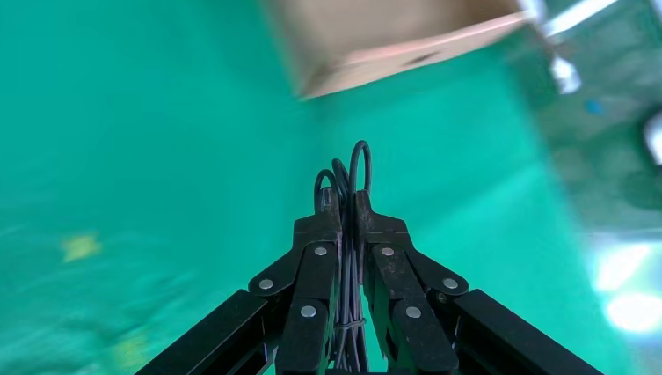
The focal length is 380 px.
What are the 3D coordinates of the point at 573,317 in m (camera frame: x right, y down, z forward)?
(0.196, 0.105, 0.310)

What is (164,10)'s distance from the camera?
229mm

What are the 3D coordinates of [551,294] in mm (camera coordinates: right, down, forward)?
(175, 85, 305)

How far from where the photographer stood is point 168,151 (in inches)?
8.37

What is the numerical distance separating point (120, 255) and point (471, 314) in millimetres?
174

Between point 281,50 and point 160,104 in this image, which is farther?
point 281,50

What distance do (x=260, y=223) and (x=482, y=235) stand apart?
166 millimetres

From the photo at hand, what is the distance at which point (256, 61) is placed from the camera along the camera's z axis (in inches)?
9.75

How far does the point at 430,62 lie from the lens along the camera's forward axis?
0.292m

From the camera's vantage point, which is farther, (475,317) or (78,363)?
(78,363)

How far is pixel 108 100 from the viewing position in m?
0.205

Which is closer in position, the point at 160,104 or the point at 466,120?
the point at 160,104

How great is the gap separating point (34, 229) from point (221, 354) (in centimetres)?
15.6

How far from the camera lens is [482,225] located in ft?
0.946

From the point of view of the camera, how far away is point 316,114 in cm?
25.8

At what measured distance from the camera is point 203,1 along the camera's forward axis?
241 millimetres

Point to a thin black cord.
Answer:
(352, 172)

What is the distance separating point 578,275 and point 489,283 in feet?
0.333
